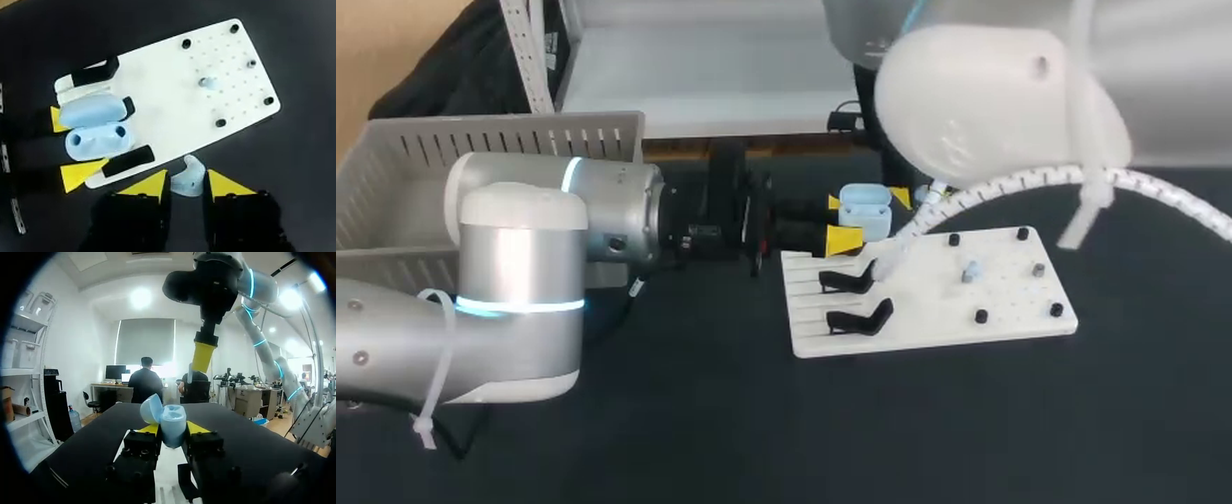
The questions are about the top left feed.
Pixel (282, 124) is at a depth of 0.319 meters.
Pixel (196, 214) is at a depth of 0.303 meters.
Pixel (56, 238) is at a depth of 0.287 meters.
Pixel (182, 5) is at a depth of 0.327 meters.
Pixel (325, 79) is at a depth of 0.330 meters.
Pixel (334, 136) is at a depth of 0.322 meters.
